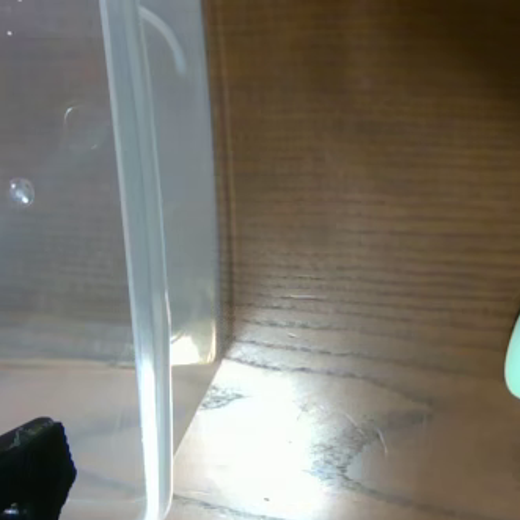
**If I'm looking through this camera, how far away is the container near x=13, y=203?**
0.22m

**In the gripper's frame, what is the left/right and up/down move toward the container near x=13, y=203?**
0.13m to the left and 0.01m up

